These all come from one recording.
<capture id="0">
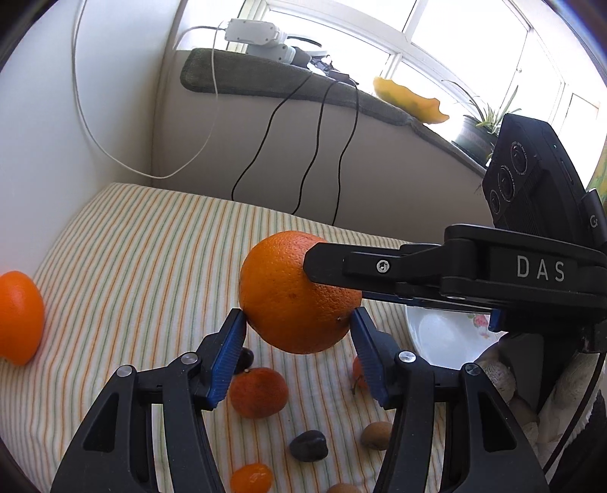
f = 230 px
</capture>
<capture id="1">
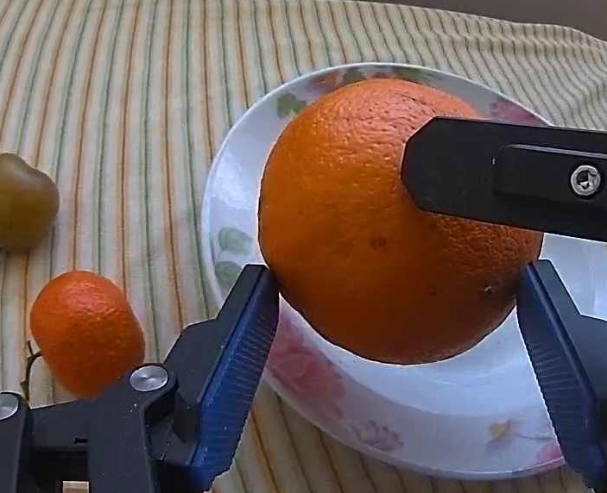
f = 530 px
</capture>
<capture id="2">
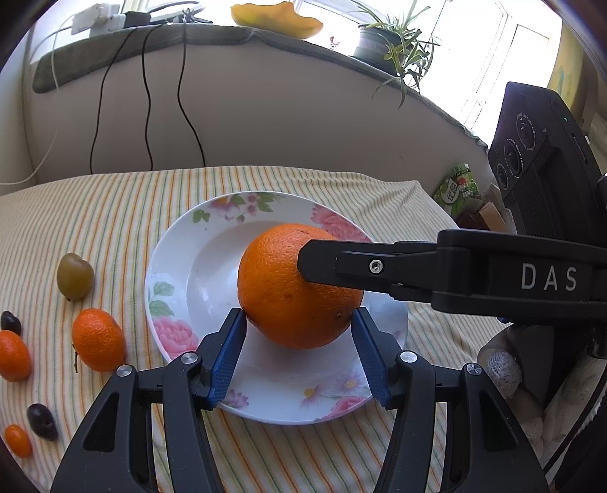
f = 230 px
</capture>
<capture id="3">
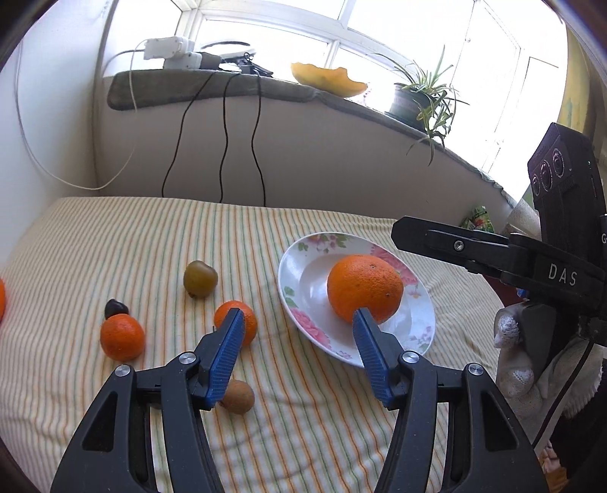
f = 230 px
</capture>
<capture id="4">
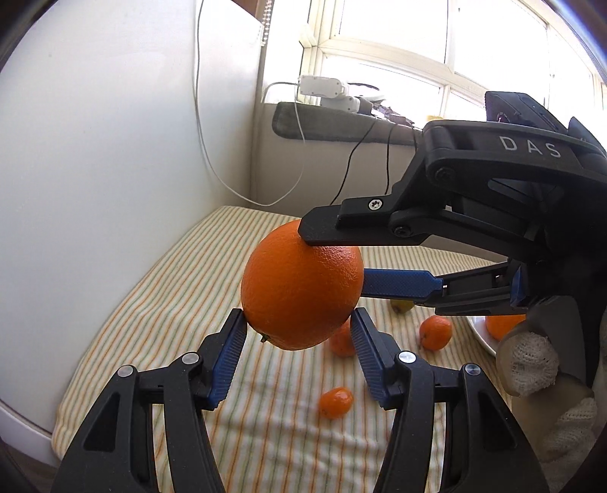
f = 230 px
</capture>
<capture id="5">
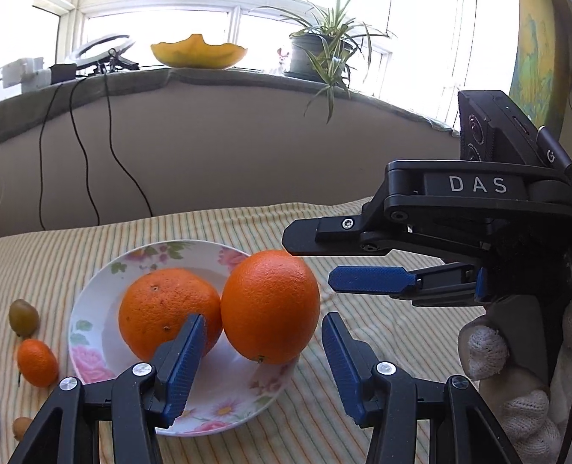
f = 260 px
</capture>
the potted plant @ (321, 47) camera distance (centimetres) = 38.6
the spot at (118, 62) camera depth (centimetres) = 41.9
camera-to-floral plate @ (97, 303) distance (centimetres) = 16.5
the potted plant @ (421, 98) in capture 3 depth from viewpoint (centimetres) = 41.4
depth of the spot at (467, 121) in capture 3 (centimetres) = 120.2
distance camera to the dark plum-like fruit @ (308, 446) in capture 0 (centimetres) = 11.0
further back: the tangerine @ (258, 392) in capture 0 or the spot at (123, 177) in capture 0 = spot at (123, 177) in capture 0
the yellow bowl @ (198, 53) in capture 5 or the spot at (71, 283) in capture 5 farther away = yellow bowl @ (198, 53) in capture 5
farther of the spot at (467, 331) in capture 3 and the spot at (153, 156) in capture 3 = spot at (153, 156) in capture 3
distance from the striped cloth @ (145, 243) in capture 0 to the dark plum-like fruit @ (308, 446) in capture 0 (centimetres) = 22.8
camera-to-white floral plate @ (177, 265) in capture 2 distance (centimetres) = 13.6
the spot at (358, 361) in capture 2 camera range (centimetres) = 13.0
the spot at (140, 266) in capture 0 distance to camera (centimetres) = 18.0
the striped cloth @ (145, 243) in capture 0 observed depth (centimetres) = 19.8
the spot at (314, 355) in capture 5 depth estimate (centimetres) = 19.6
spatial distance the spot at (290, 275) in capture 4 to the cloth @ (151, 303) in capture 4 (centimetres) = 20.0
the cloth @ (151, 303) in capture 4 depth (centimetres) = 21.0
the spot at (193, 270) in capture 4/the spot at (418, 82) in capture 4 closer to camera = spot at (193, 270) in capture 4
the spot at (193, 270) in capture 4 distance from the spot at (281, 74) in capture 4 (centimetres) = 55.1
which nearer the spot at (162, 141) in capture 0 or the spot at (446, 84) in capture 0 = spot at (162, 141) in capture 0
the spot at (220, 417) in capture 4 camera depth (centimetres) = 13.1
